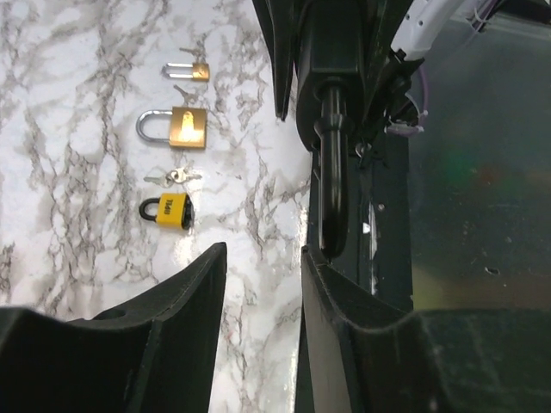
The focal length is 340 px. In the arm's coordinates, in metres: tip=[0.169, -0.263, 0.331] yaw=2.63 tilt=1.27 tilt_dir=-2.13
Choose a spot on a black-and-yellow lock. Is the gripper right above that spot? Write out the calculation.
Black-and-yellow lock: pixel (175, 212)
Going straight down, the gripper lands at: (241, 317)
Error right in the picture ≈ -0.092 m
Error up in the picture ≈ 0.126 m
Picture right, in the arm's axes = (cos(yaw), sin(yaw)) = (cos(2.63), sin(2.63)) = (-0.872, 0.490)
Picture up, in the arm's axes = (-sin(yaw), cos(yaw)) = (-0.490, -0.872)
Move = error right · picture right + error up · picture up = -0.092 · (-0.872, 0.490) + 0.126 · (-0.490, -0.872) = (0.018, -0.155) m
New position = tip + move = (0.169, -0.263) + (0.018, -0.155) = (0.187, -0.418) m
Length of the move = √(0.018² + (-0.155)²) = 0.156 m
Lined up (within 0.02 m)? 0.156 ≥ 0.02, so no
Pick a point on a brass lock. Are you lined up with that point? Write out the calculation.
Brass lock: pixel (188, 120)
Going straight down, the gripper lands at: (241, 317)
Error right in the picture ≈ -0.090 m
Error up in the picture ≈ 0.276 m
Picture right, in the arm's axes = (cos(yaw), sin(yaw)) = (cos(2.63), sin(2.63)) = (-0.872, 0.490)
Picture up, in the arm's axes = (-sin(yaw), cos(yaw)) = (-0.490, -0.872)
Move = error right · picture right + error up · picture up = -0.090 · (-0.872, 0.490) + 0.276 · (-0.490, -0.872) = (-0.057, -0.285) m
New position = tip + move = (0.169, -0.263) + (-0.057, -0.285) = (0.112, -0.548) m
Length of the move = √((-0.057)² + (-0.285)²) = 0.291 m
Lined up (within 0.02 m)? 0.291 ≥ 0.02, so no
